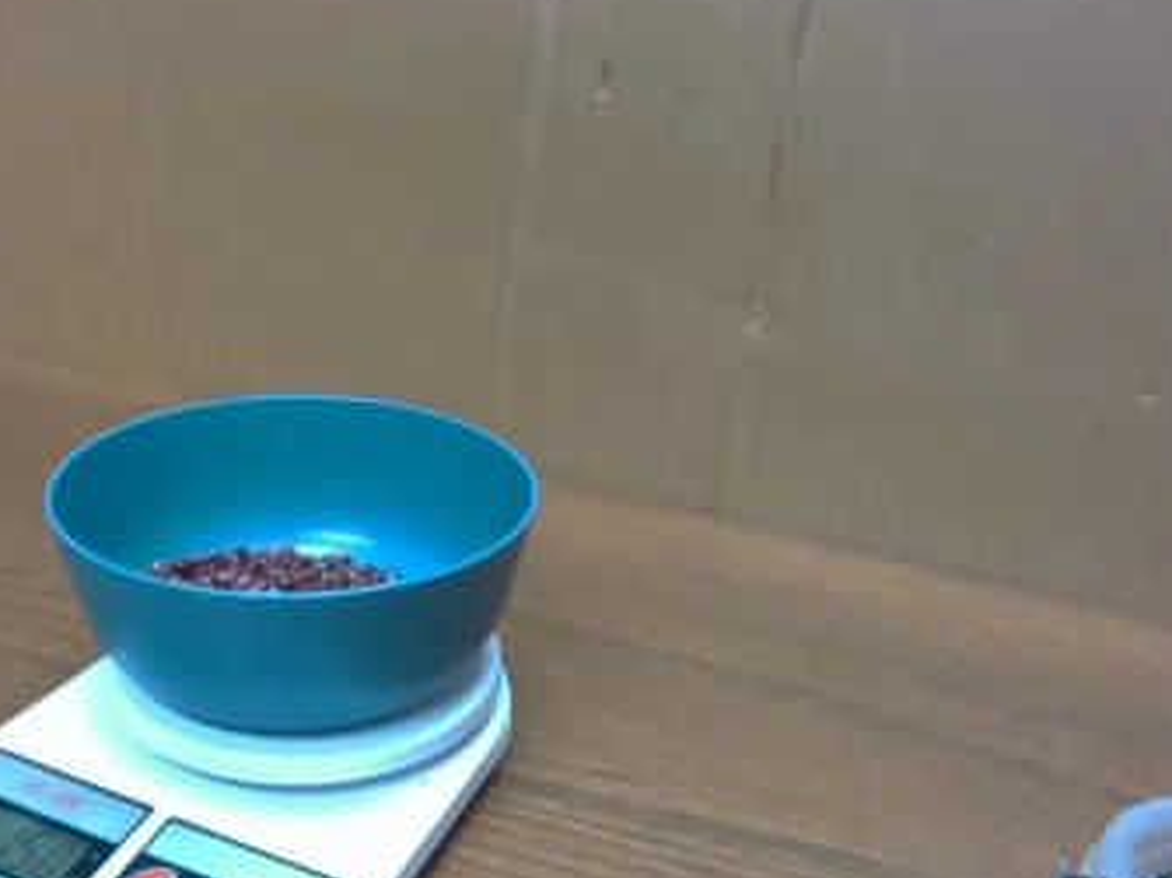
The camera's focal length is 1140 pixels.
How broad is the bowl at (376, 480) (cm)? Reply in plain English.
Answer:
The bowl at (376, 480): about 14 cm.
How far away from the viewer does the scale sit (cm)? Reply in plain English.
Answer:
I'd estimate 34 cm.
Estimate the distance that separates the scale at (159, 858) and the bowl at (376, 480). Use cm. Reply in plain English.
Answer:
About 18 cm, straight-line.
